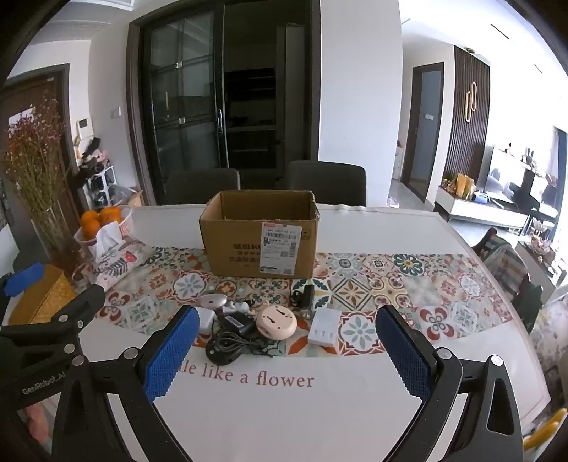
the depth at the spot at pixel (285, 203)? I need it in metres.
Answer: 0.524 metres
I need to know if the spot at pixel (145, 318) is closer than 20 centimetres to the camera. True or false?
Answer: false
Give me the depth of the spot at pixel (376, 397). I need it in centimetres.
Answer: 26.2 centimetres
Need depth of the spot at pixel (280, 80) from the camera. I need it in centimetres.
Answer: 133.7 centimetres
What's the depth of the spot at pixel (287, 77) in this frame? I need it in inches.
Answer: 51.7 inches
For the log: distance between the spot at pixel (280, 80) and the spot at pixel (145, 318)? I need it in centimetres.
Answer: 173.4 centimetres
